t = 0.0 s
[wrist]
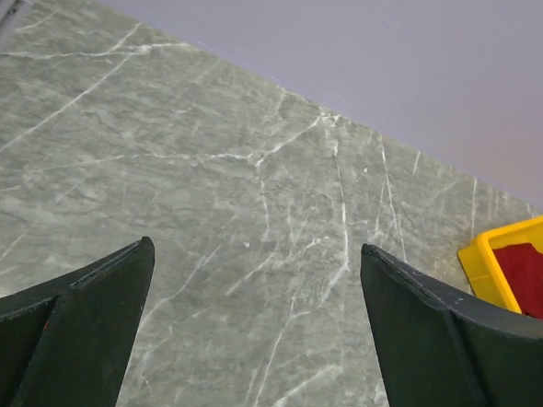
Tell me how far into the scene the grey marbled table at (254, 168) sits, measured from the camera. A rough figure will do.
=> Roughly 0.49 m
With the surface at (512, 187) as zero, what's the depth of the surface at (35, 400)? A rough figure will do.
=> Roughly -0.66 m
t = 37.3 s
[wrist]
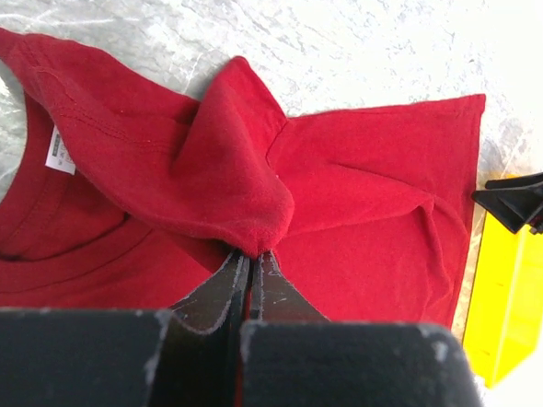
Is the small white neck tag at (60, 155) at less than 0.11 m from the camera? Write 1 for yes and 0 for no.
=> 0
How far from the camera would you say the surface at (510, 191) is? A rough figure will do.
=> Roughly 0.49 m
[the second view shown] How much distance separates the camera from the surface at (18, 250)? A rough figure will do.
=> Roughly 0.21 m
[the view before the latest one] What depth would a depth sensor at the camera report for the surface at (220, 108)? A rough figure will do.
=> Roughly 0.50 m
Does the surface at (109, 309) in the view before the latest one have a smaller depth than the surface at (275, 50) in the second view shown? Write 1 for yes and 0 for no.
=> 1
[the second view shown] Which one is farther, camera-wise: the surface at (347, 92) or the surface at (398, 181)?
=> The surface at (398, 181)
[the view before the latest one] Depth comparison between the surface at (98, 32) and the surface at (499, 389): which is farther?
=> The surface at (98, 32)
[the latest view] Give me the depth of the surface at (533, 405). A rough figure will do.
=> Roughly 0.78 m
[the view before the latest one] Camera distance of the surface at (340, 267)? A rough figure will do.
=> Roughly 0.48 m
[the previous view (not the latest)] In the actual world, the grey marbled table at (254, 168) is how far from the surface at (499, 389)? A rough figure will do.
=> Roughly 0.44 m
